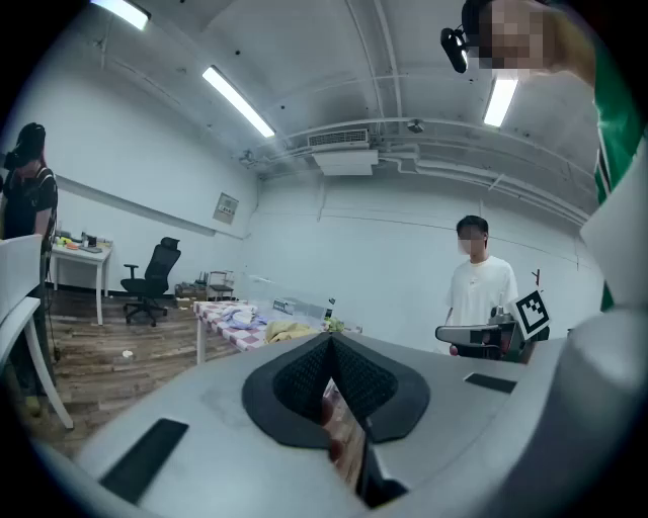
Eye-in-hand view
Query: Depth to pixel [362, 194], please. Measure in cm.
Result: 245.0 cm
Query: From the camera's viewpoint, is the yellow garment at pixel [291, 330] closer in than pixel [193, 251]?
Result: yes
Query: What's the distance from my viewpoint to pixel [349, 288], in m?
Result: 2.269 m
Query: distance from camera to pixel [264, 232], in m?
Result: 3.129 m
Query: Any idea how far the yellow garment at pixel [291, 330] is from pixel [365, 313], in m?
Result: 1.639 m
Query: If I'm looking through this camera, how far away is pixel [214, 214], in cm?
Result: 254.6 cm
